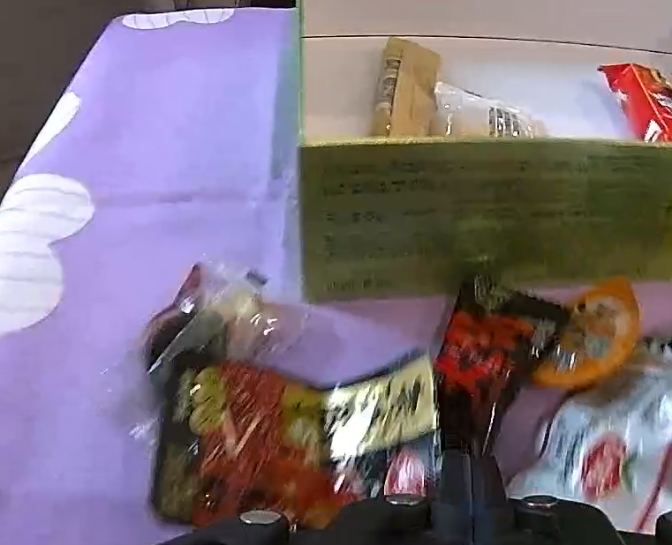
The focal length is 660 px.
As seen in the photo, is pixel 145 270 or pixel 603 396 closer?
pixel 603 396

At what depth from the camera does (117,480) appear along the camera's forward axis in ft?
0.608

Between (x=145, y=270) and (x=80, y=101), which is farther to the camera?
(x=80, y=101)

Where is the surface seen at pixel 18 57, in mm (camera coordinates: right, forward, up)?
(-332, 600, 220)

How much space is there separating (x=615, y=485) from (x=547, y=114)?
22.3cm

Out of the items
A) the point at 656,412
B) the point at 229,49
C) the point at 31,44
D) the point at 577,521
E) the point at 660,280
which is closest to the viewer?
the point at 577,521

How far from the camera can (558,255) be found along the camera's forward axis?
22.5 cm

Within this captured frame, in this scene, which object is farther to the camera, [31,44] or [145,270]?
[31,44]

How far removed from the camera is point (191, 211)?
0.876 feet

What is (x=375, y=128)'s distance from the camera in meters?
0.288

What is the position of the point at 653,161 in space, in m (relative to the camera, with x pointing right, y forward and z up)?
(0.101, 0.196, 0.038)

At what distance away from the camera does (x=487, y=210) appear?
0.208 metres

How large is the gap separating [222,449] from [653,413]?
11.8 cm

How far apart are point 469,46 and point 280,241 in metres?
0.190

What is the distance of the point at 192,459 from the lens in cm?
18.0

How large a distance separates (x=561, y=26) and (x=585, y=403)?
0.900ft

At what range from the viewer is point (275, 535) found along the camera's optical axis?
9.0 cm

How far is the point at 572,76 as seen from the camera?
1.146ft

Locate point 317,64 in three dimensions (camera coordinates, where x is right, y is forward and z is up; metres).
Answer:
(-0.013, 0.347, 0.112)

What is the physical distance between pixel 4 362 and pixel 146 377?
59 millimetres

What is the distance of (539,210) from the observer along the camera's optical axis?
209mm

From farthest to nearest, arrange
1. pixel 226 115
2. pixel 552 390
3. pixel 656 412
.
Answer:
pixel 226 115 → pixel 552 390 → pixel 656 412
